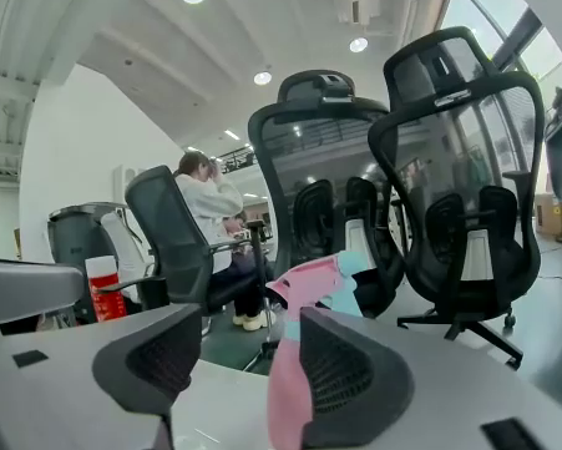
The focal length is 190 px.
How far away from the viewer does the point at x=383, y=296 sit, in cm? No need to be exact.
~56 cm

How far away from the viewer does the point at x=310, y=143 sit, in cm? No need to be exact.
~55 cm

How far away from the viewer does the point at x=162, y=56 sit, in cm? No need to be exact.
~310 cm

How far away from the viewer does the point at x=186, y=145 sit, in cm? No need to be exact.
~580 cm

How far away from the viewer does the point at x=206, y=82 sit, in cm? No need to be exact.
~444 cm

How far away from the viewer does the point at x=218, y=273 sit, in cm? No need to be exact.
~85 cm

